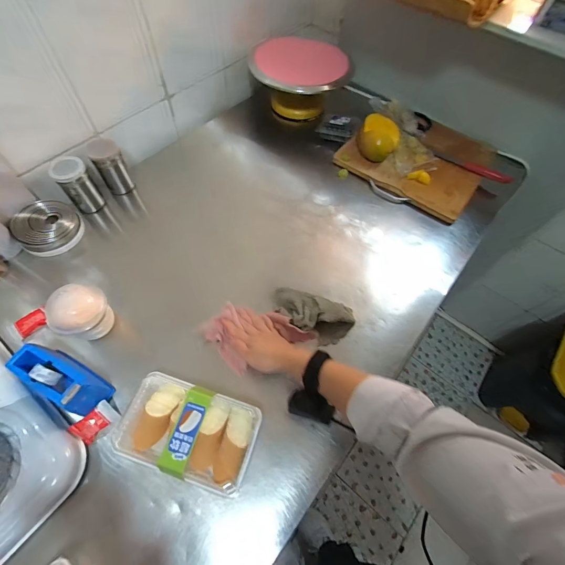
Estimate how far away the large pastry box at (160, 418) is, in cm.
47.9
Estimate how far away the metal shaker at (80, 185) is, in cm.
67.6
